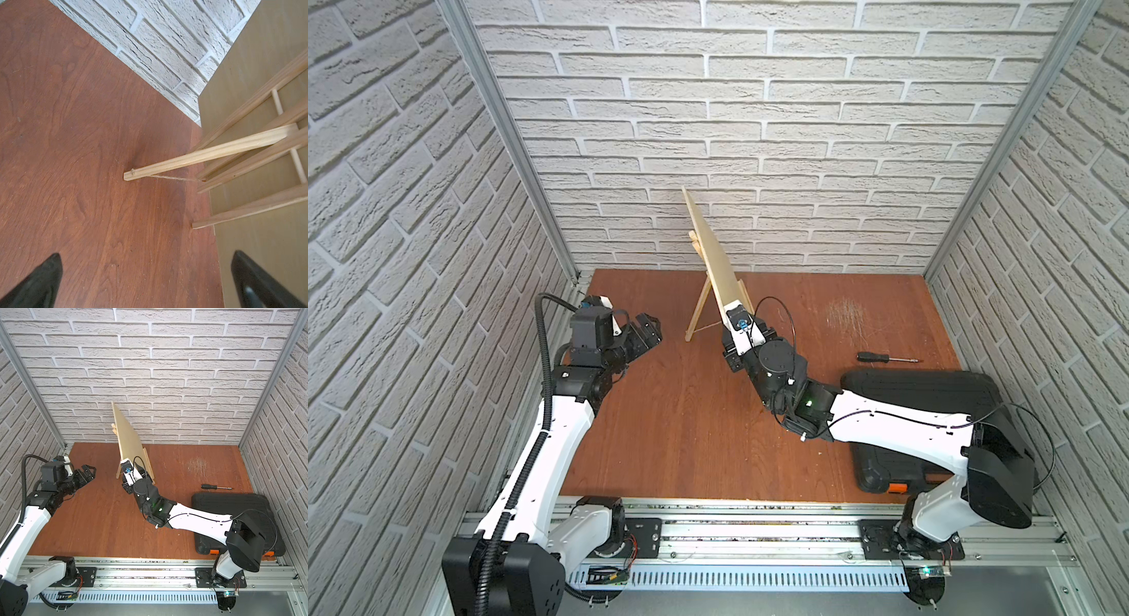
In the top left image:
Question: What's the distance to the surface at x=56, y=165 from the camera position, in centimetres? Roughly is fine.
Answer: 29 centimetres.

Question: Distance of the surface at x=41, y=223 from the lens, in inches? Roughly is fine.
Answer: 10 inches.

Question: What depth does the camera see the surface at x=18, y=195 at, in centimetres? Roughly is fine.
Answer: 24 centimetres.

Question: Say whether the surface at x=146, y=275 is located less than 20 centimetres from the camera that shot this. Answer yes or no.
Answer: No.

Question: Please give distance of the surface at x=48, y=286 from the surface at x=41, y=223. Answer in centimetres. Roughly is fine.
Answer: 22 centimetres.

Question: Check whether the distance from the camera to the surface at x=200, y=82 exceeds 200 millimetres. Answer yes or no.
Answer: Yes.

